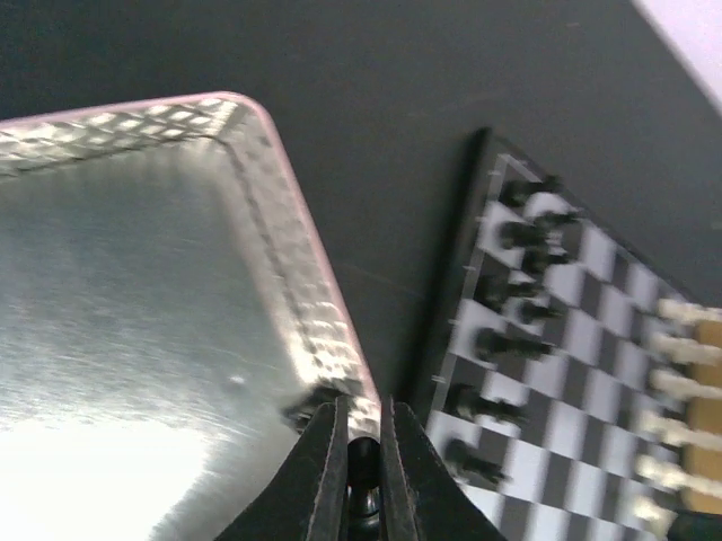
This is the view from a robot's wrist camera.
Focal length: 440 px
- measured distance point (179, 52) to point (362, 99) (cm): 9
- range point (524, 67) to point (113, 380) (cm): 32
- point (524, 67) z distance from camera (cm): 31
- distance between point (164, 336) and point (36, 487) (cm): 6
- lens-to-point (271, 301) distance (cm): 20
